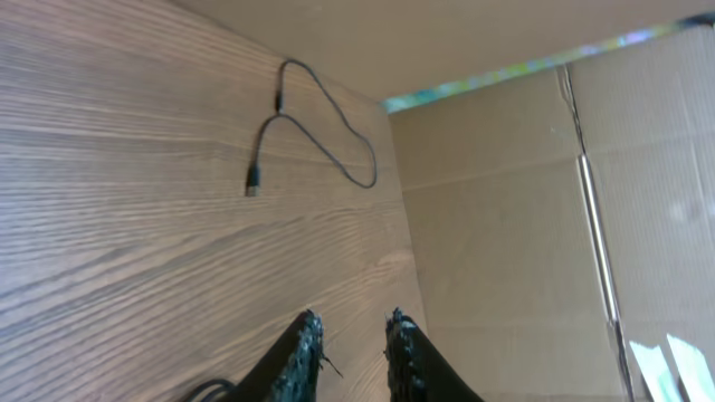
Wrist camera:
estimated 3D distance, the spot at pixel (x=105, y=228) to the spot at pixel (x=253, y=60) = 12.1in
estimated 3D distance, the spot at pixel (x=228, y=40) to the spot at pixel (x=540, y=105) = 27.6in
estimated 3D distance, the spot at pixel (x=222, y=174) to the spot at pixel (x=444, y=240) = 26.5in
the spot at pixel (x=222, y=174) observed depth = 16.4in
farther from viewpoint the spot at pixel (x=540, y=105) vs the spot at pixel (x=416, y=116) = The spot at pixel (x=416, y=116)
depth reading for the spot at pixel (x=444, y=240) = 37.6in
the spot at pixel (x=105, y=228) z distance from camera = 11.5in
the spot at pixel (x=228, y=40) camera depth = 18.2in
